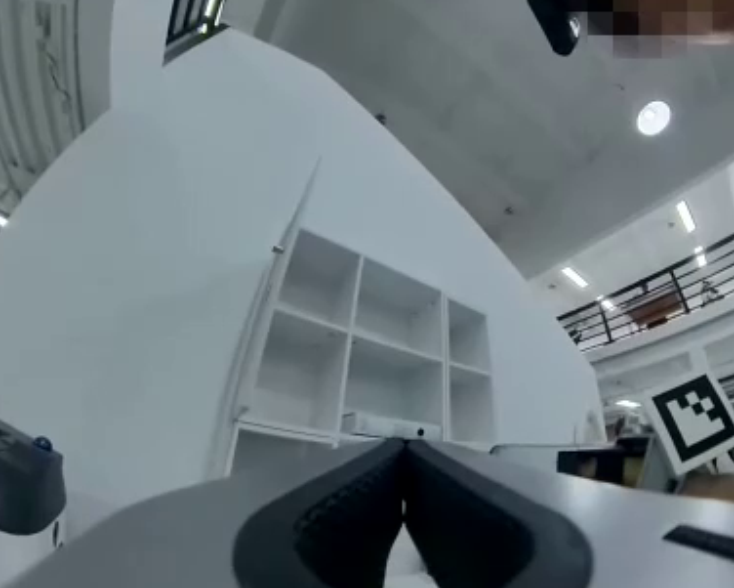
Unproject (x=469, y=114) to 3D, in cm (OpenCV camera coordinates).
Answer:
(166.4, -304.4, 434.1)

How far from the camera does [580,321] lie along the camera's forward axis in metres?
4.663

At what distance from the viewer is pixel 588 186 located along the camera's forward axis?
4579 mm

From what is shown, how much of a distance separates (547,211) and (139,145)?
648.5cm

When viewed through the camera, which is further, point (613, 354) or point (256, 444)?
point (613, 354)

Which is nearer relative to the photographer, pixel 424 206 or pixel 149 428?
pixel 149 428

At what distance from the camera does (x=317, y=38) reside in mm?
3663

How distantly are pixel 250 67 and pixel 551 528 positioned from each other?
7.757 feet

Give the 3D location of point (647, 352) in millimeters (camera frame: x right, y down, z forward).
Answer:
(4151, 878, 3254)

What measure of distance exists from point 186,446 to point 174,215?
836 mm

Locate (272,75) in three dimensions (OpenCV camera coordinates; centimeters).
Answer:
(-66.3, -146.5, 170.8)

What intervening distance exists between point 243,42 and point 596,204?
5.935m

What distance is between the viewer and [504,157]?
483.4 centimetres

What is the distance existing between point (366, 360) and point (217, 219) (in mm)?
832

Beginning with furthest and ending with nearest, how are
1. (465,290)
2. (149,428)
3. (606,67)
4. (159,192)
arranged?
(606,67)
(465,290)
(159,192)
(149,428)

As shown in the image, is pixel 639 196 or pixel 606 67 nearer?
pixel 606 67

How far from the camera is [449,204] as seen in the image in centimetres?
213.1

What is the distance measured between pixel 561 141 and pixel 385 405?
18.214 ft

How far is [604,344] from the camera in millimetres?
4033

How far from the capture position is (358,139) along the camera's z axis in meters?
1.862

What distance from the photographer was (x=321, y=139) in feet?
5.495

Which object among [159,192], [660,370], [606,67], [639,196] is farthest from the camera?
[639,196]

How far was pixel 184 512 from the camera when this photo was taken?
0.066m
